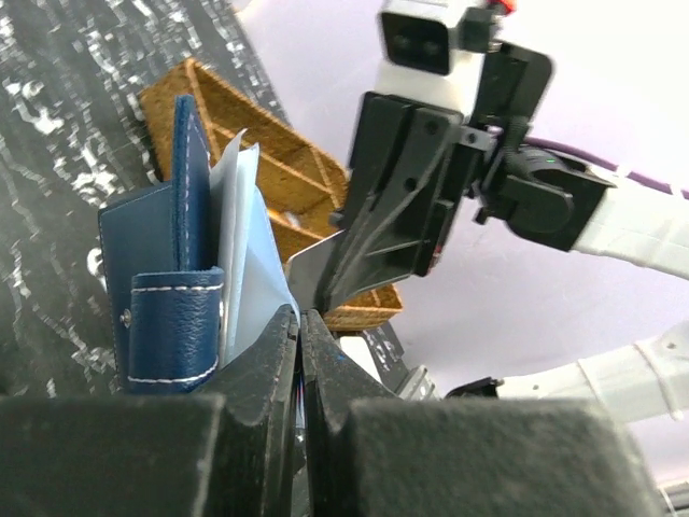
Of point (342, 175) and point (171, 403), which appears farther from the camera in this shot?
point (342, 175)

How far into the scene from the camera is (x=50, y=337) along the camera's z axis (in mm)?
244

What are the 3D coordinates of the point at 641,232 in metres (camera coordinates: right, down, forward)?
(0.214, -0.019, 0.353)

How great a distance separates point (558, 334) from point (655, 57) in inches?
16.24

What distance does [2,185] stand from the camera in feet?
0.854

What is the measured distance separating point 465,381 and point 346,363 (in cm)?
74.3

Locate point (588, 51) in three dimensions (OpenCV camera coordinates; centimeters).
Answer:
(35.3, -30.1, 70.4)

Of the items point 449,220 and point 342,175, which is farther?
point 342,175

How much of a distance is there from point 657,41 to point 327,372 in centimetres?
79.6

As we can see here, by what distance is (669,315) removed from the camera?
2.280 feet

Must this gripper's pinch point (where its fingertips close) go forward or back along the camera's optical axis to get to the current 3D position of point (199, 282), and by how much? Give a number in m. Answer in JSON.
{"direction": "back", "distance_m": 0.039}

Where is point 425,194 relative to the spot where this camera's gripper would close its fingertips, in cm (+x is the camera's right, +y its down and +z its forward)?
(6.1, -5.6, 12.7)

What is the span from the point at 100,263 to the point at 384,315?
1.199 ft

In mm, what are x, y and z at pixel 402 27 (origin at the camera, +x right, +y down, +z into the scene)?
(30, -122, 249)

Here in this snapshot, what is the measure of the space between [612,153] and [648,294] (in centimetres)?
21.0

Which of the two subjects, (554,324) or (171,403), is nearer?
(171,403)

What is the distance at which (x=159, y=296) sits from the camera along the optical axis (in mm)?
106

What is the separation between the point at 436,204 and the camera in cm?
28.1

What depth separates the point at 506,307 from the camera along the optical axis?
2.496 ft

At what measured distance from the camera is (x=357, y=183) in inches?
10.41

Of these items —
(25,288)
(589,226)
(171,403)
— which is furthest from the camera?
(589,226)

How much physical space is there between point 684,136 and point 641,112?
6.3 cm

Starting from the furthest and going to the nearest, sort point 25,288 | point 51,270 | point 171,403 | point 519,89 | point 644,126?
point 644,126 → point 519,89 → point 51,270 → point 25,288 → point 171,403

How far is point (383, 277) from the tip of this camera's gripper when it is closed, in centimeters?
14.1

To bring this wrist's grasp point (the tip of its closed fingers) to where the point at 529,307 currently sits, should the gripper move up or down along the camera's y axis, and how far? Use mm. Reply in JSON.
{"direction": "down", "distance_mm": 58}

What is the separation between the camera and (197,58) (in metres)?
0.603

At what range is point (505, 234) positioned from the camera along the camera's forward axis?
2.470 feet
